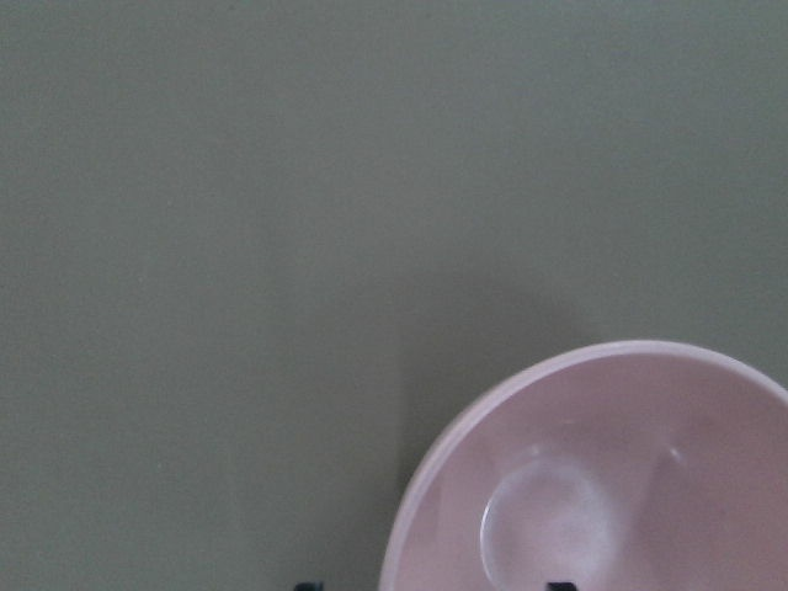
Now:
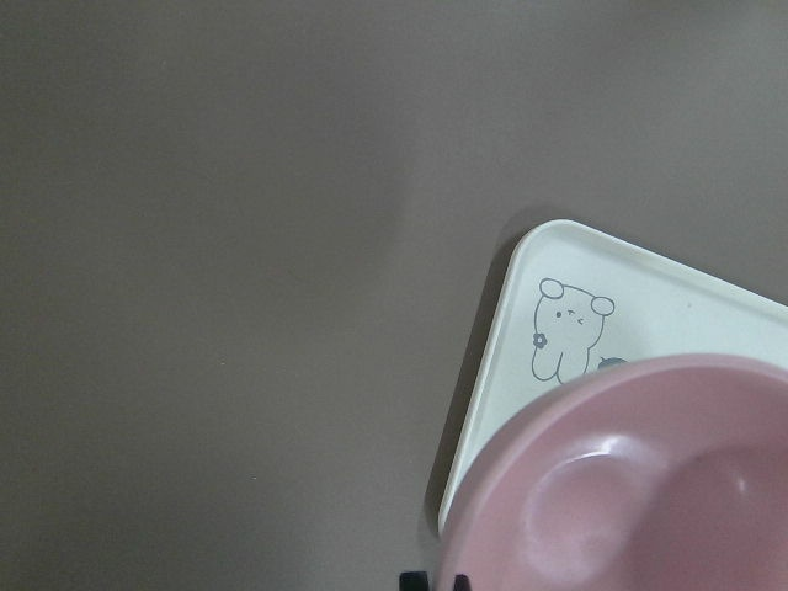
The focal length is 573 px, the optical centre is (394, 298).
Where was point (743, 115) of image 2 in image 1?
out of view
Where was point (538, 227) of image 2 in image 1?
out of view
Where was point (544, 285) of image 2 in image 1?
out of view
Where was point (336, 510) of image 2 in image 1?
out of view
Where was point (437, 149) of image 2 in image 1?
out of view
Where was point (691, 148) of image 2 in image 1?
out of view
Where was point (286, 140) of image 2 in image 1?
out of view
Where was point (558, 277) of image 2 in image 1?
out of view
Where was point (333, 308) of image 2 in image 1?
out of view
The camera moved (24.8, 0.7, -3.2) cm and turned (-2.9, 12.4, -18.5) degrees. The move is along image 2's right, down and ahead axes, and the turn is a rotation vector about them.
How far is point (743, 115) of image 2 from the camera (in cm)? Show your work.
In image 1: out of view, so can't triangulate
Estimated depth ≈ 40.6 cm
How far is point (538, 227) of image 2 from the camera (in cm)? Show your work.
In image 1: out of view, so can't triangulate
Estimated depth ≈ 34.1 cm
